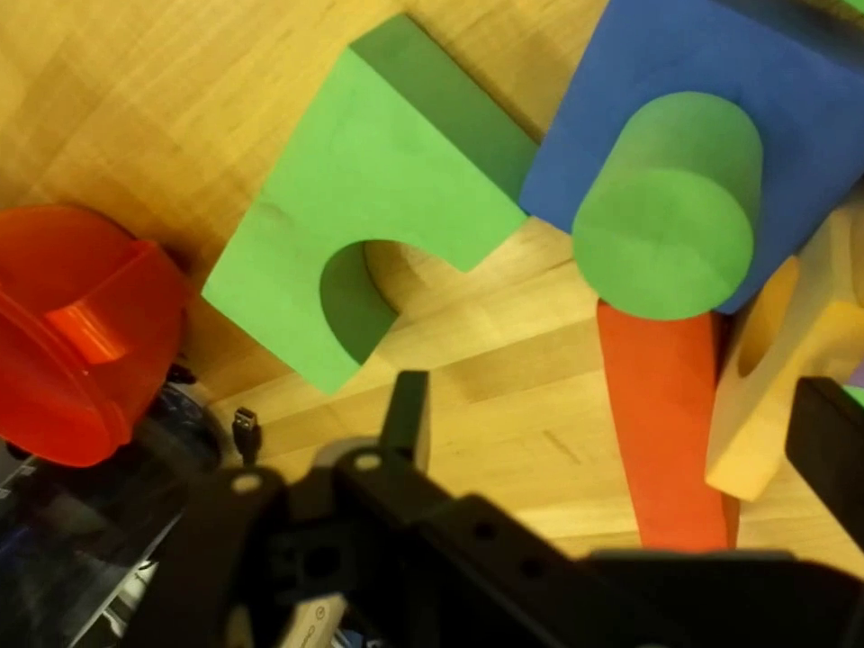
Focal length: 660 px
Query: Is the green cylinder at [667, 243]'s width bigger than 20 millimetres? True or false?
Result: True.
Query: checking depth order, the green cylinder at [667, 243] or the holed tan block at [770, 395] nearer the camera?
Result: That would be the green cylinder.
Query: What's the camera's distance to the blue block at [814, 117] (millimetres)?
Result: 156 millimetres or so.
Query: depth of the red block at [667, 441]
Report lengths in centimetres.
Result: 24.6 centimetres.
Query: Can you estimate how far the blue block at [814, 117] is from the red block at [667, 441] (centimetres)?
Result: 12.9 centimetres
